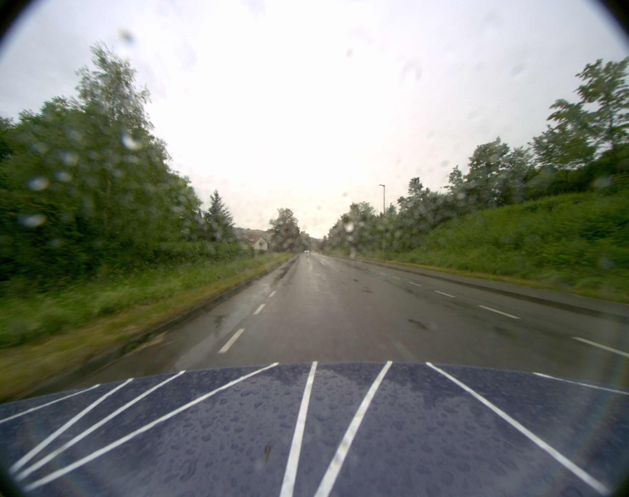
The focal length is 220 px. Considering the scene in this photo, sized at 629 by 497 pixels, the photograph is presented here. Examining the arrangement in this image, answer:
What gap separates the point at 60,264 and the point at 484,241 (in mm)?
19194

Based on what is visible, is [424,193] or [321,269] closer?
[321,269]

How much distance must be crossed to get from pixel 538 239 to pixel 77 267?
59.0 feet

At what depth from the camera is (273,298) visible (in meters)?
7.62

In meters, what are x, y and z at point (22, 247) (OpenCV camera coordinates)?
(-7.91, -0.08, 5.96)

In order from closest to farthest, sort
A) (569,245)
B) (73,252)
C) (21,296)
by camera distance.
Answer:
1. (21,296)
2. (73,252)
3. (569,245)

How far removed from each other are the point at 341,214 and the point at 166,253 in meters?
47.9

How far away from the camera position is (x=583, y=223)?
8750mm

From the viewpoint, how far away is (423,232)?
22.4 meters

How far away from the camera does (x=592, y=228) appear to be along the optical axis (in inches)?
322

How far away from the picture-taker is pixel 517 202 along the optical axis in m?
21.1

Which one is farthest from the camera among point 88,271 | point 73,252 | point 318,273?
point 318,273

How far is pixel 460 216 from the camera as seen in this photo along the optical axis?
23.3 m

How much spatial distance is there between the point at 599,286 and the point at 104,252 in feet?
52.6

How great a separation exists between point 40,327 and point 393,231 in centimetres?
3022

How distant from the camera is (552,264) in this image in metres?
8.22

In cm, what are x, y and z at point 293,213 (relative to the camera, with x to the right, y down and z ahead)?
(-748, -1265, 7392)

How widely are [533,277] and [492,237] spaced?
5.22 metres

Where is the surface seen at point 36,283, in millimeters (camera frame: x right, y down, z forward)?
(-7977, 914, 6312)

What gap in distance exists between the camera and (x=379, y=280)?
36.4 ft

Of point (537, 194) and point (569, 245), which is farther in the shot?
point (537, 194)

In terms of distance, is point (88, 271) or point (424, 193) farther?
point (424, 193)

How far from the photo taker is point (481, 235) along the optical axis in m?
13.8
